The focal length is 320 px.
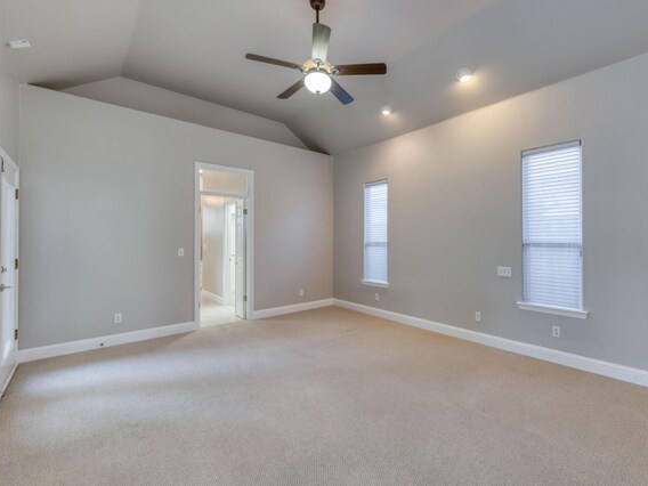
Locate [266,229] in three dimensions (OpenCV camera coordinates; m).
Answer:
(-1.02, -0.24, 5.84)

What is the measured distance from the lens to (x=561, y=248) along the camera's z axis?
11.7ft

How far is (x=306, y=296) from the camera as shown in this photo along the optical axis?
6.36m

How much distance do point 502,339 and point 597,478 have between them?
90.5 inches

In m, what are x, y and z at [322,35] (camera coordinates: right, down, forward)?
(-0.01, -1.76, 2.76)

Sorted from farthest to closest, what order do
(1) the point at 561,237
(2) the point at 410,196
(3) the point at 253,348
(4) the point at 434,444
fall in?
(2) the point at 410,196, (3) the point at 253,348, (1) the point at 561,237, (4) the point at 434,444

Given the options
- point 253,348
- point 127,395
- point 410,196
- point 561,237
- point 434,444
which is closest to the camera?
point 434,444

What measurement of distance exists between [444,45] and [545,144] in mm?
1619

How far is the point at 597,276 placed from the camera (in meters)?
3.25

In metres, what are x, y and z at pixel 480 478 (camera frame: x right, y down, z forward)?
(0.93, 1.39, 1.86)

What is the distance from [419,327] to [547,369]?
1.86 metres

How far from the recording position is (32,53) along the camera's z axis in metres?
3.33

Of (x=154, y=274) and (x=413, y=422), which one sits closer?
(x=413, y=422)

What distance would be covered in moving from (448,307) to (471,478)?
2957 millimetres

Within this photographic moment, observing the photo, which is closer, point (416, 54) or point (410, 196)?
point (416, 54)

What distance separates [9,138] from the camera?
3.37 metres

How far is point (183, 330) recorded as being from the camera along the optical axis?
4918 mm

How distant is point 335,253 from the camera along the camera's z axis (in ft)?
21.9

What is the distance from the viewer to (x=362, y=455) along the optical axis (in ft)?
6.88

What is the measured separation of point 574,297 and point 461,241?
1.46 meters

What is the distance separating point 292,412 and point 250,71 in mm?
4221

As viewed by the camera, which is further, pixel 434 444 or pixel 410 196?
pixel 410 196

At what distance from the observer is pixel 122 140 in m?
4.43
